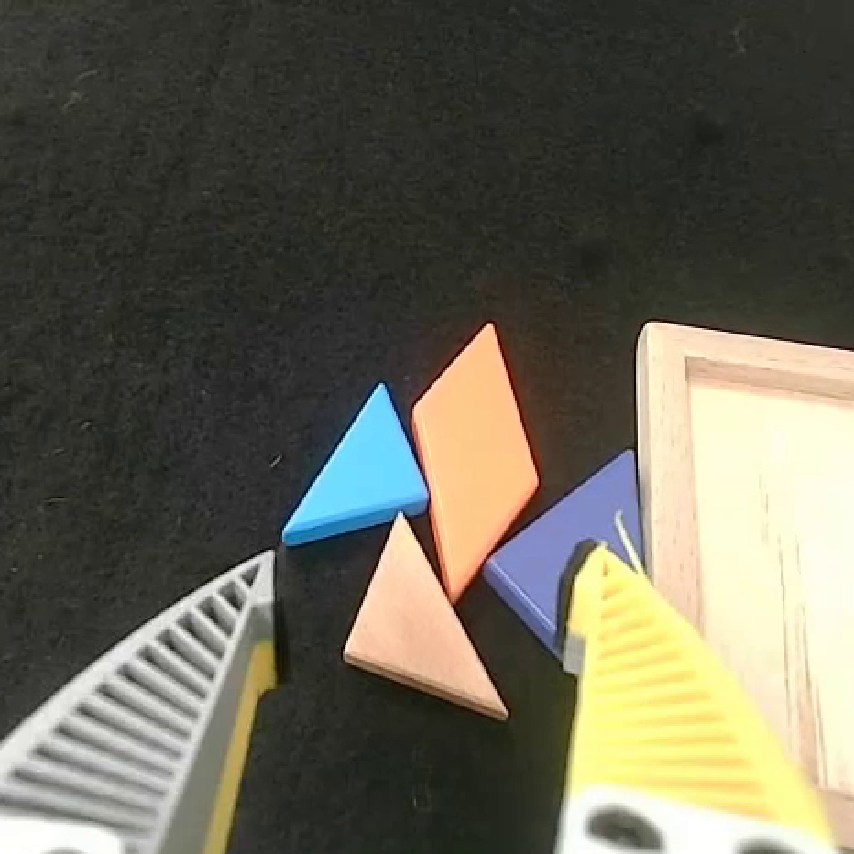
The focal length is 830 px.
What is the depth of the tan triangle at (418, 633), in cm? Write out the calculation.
Physical size ≈ 2.3 cm
Opposite edges: (357, 666), (455, 614)
Size in the image = sqrt((455 - 357)^2 + (666 - 614)^2) = 111 px
Depth = focal length * physical size / size in the image = 830 * 2.3 / 111 = 17.2 cm
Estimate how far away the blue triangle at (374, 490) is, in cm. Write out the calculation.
Physical size ≈ 2.2 cm
Opposite edges: (328, 460), (411, 514)
Size in the image = sqrt((411 - 328)^2 + (514 - 460)^2) = 99 px
Depth = focal length * physical size / size in the image = 830 * 2.2 / 99 = 18.4 cm
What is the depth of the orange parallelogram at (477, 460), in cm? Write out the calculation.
Physical size ≈ 2.5 cm
Opposite edges: (424, 472), (530, 450)
Size in the image = sqrt((530 - 424)^2 + (472 - 450)^2) = 108 px
Depth = focal length * physical size / size in the image = 830 * 2.5 / 108 = 19.2 cm
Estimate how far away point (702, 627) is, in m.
0.18
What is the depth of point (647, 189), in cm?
24.8
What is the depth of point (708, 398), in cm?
20.7
